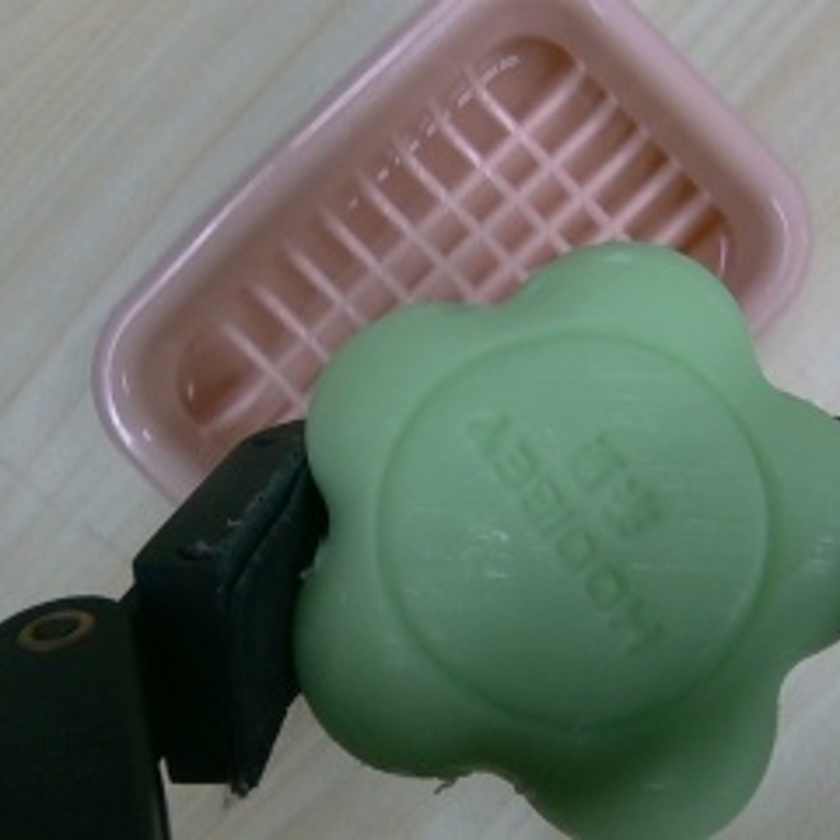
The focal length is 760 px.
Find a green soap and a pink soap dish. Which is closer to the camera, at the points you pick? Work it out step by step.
Green soap: at (607, 544), depth ≈ 7.0 cm
Pink soap dish: at (530, 138), depth ≈ 15.6 cm
Depths: 7.0 < 15.6
Closer to the camera: green soap
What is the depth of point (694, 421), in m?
0.071
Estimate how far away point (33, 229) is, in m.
0.166
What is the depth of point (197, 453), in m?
0.138
